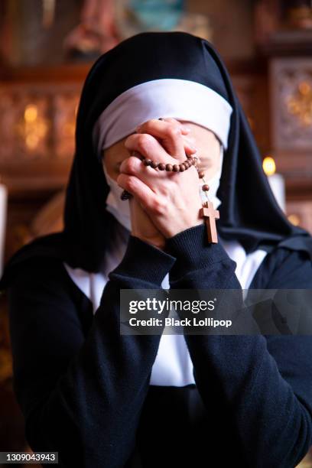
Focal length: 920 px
* **the crucifix seen at (210,220) len:** 4.6 cm
* **measured depth of the white coif seen at (162,105):** 108.1 cm
* **camera range to the crucifix seen at (210,220):** 97.9 cm
* **required jaw opening for the rosary seen at (182,167):** 8.6 cm
* **viewer distance to the rosary seen at (182,167):** 97.6 cm
